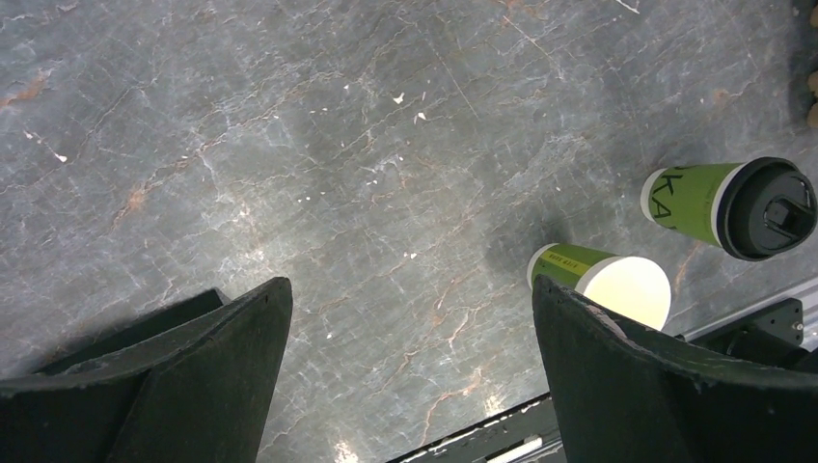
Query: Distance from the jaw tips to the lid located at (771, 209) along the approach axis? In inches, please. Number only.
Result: 5.8
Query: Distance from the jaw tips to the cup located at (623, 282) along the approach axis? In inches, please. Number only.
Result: 3.9
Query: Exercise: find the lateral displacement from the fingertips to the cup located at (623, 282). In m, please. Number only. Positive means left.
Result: -0.168
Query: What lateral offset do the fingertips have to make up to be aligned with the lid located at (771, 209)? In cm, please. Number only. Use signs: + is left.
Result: -29.5
